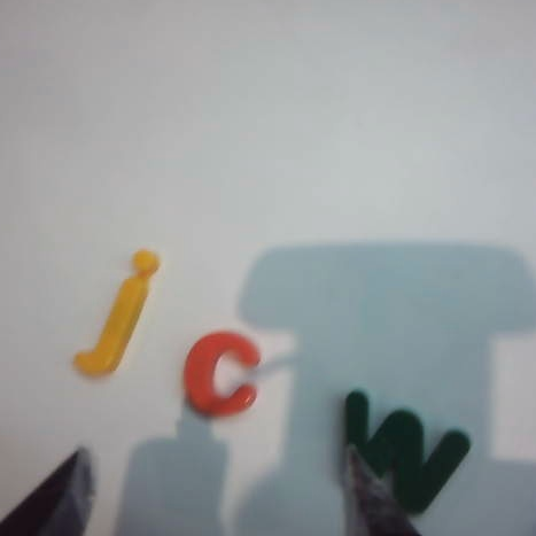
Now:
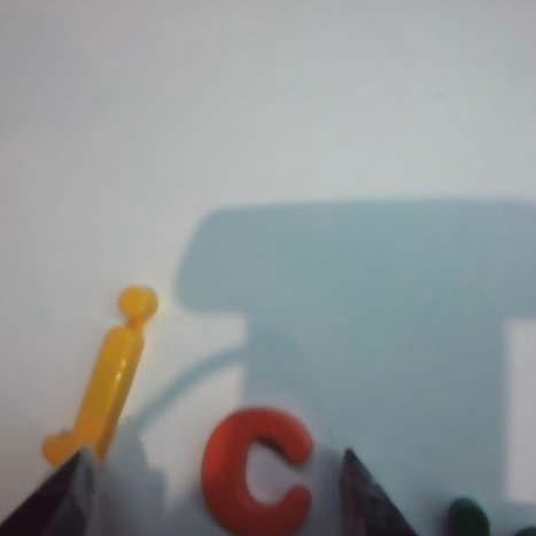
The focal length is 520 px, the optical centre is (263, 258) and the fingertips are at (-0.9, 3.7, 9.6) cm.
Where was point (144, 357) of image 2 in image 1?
[148, 300]
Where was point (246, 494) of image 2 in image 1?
[212, 388]
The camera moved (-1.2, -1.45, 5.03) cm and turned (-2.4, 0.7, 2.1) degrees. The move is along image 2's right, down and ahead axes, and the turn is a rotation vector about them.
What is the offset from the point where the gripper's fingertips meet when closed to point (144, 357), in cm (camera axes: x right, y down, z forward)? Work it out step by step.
In image 1: (148, 300)
Lens distortion: small
Corrected for the turn = (148, 300) rotated by (2.4, -0.7, -2.1) degrees = (143, 283)
Shift in y = 283 − 357 = -74 px
Pixels from centre = 283 − 258 = 25 px
Depth = (focal length × move down − pixels from centre × move ahead) ÷ shift = (520 × (-1.45) − 25 × 5.03) ÷ (-74) = (-754 − 125.75) ÷ (-74) = -879.75 ÷ (-74) = 11.9 cm
Right of the camera = (x − centre x) × depth ÷ focal length = (144 − 263) × 11.9 ÷ 520 = -2.7 cm
Down from the camera = (y − centre y) × depth ÷ focal length = (357 − 258) × 11.9 ÷ 520 = 2.3 cm
From the fingertips = (right, down, depth) − fingertips = (-2.7, 2.3, 11.9) − (-0.9, 3.7, 9.6) = (-1.8, -1.4, 2.3) cm
If I closed now, would that point be between the fingertips? no
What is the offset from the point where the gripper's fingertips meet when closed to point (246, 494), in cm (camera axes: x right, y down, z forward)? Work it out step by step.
In image 1: (212, 388)
Lens distortion: small
Corrected for the turn = (212, 388) rotated by (2.4, -0.7, -2.1) degrees = (210, 367)
Shift in y = 367 − 494 = -127 px
Pixels from centre = 367 − 258 = 109 px
Depth = (focal length × move down − pixels from centre × move ahead) ÷ shift = (520 × (-1.45) − 109 × 5.03) ÷ (-127) = (-754 − 548.27) ÷ (-127) = -1302.27 ÷ (-127) = 10.3 cm
Right of the camera = (x − centre x) × depth ÷ focal length = (246 − 263) × 10.3 ÷ 520 = -0.3 cm
Down from the camera = (y − centre y) × depth ÷ focal length = (494 − 258) × 10.3 ÷ 520 = 4.7 cm
From the fingertips = (right, down, depth) − fingertips = (-0.3, 4.7, 10.3) − (-0.9, 3.7, 9.6) = (0.6, 1.0, 0.7) cm
If I closed now, would that point be between the fingertips? maybe
